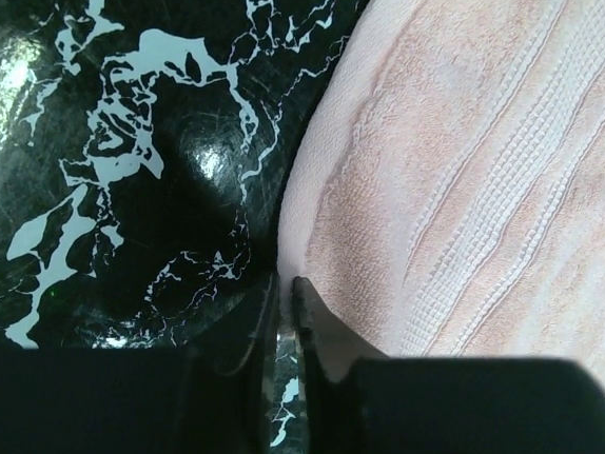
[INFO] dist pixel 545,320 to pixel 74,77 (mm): 242
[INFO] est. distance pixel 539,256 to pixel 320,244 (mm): 120
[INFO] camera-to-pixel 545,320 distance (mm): 223
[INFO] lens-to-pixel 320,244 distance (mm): 152
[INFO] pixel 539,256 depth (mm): 202
